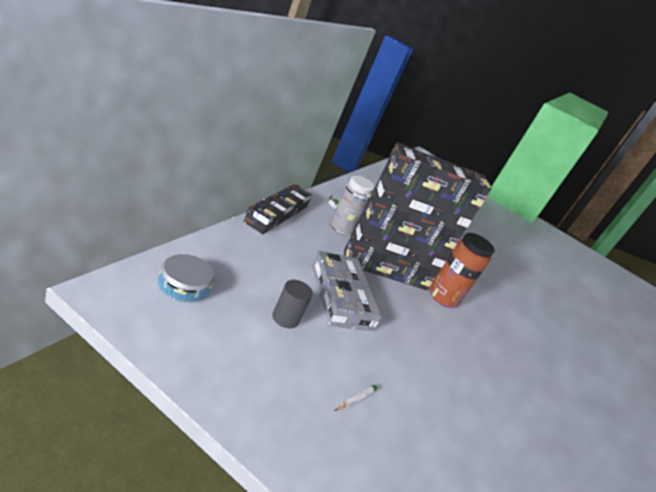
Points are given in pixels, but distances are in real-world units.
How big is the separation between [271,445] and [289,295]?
0.761 ft

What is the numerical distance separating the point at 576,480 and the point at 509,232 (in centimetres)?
87.5

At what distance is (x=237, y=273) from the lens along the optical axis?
88.6 centimetres

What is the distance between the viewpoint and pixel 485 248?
0.988 m

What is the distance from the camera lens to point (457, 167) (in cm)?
96.6

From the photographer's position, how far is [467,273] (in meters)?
1.002

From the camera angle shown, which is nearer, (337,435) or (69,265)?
(337,435)

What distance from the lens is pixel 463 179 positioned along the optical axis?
0.935 metres

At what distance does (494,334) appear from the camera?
3.420 feet

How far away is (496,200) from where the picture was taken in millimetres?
1723

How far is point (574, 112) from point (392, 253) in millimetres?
1019

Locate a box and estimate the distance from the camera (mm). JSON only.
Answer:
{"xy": [277, 208], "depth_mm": 1042}

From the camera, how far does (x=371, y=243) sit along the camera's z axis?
101.1cm

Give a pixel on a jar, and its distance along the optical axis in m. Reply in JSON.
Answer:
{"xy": [352, 205], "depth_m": 1.090}

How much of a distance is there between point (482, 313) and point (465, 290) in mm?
100

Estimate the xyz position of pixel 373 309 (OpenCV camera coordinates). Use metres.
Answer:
(0.081, 0.111, 0.885)

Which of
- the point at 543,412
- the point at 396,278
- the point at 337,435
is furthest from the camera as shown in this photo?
the point at 396,278

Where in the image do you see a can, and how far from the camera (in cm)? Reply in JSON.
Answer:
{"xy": [186, 278], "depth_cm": 77.2}

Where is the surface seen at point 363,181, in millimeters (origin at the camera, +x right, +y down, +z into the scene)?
(77, -140, 1093)

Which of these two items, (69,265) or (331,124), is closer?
(69,265)
